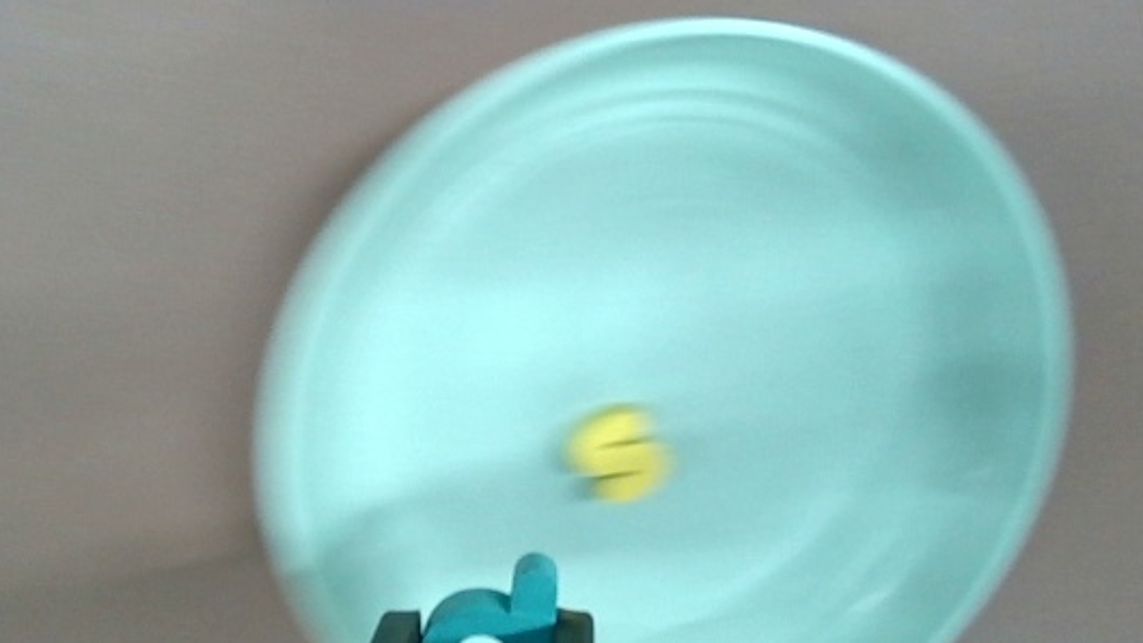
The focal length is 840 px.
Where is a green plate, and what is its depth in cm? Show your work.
Position in the image: (691, 316)
Opposite edges: (289, 294), (1058, 451)
Span in the image = √((1058 - 289)² + (451 - 294)²) = 785 px
Real span ≈ 20.1 cm
Depth = focal length · real span / span in the image = 840 · 20.1 / 785 = 21.5 cm
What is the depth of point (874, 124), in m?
0.195
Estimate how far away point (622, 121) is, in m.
0.193
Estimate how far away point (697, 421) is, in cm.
22.4
